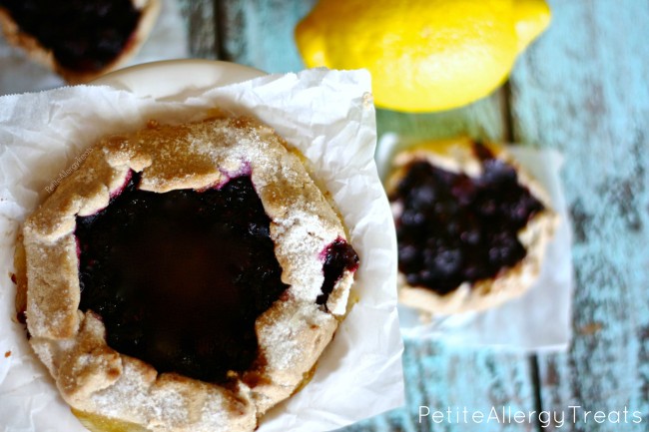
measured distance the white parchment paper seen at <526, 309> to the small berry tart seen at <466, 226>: 6.4 cm.
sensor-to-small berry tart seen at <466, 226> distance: 54.7 cm.
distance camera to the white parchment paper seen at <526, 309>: 56.7 cm.
